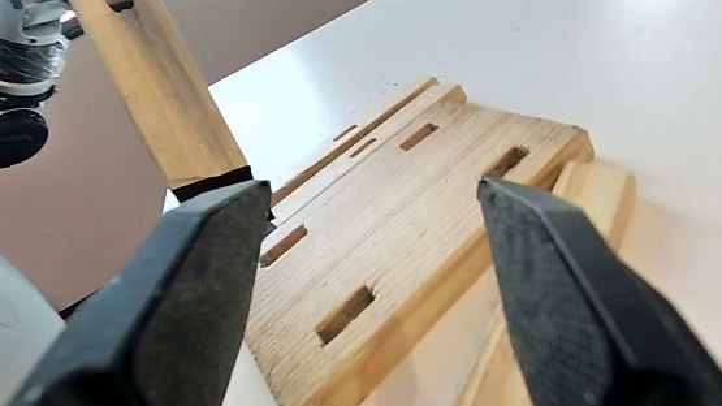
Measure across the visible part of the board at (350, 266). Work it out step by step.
True size ≈ 20.9 cm
Edge pixels: (258, 365), (497, 111)
Size in pixels = √((497 − 258)² + (365 − 111)²) = 349 px
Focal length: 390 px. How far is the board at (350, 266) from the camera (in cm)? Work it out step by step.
Depth = focal length × true size ÷ size in pixels = 390 × 20.9 ÷ 349 = 23.4 cm
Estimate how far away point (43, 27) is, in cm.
33.0
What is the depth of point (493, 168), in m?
0.234
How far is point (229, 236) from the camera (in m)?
0.080
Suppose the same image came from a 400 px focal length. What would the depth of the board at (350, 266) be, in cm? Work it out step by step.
Depth = focal length × true size ÷ size in pixels = 400 × 20.9 ÷ 349 = 24.0 cm
